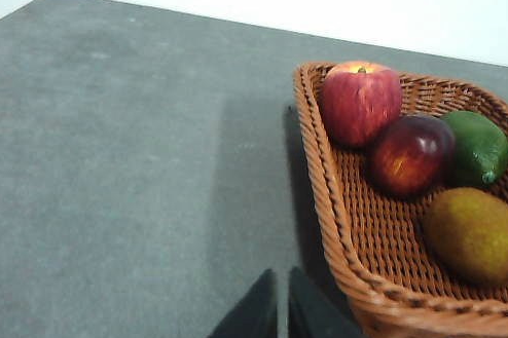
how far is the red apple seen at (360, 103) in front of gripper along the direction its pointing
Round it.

26 cm

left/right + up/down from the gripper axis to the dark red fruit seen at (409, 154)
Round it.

9 cm right, then 3 cm down

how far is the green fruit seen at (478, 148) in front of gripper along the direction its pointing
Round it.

23 cm

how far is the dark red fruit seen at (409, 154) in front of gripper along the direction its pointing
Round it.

21 cm

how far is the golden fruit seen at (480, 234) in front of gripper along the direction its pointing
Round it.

13 cm

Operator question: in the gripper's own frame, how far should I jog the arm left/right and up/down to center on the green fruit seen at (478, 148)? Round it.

15 cm right, then 4 cm down

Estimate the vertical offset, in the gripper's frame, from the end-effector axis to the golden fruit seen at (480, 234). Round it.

6 cm down

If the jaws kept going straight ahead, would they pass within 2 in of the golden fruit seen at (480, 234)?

No

